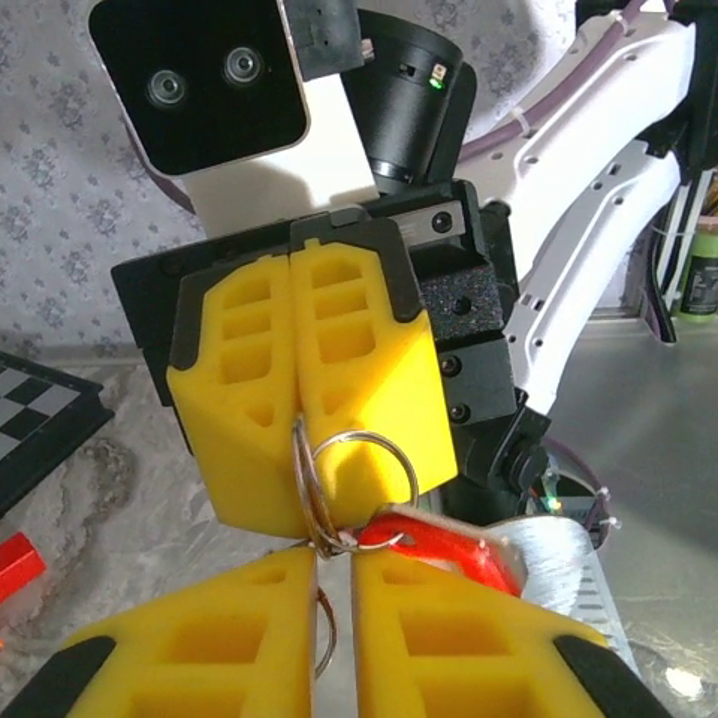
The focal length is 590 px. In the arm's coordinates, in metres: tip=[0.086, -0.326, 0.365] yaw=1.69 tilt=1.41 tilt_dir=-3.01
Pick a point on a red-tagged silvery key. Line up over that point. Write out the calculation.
Red-tagged silvery key: at (437, 545)
Going straight down, the gripper lands at: (332, 580)
Offset right in the image ≈ 0.016 m
Offset up in the image ≈ 0.002 m
Image right, in the arm's axes = (cos(yaw), sin(yaw)) = (cos(1.69), sin(1.69)) = (-0.119, 0.993)
Image up, in the arm's axes = (-sin(yaw), cos(yaw)) = (-0.993, -0.119)
Move = offset right × image right + offset up × image up = 0.016 × (-0.119, 0.993) + 0.002 × (-0.993, -0.119) = (-0.004, 0.016) m
Target = tip + move = (0.086, -0.326) + (-0.004, 0.016) = (0.082, -0.310) m
Distance to move = √((-0.004)² + 0.016²) = 0.016 m
Lined up before moving (within 0.02 m)? 0.016 < 0.02, so yes
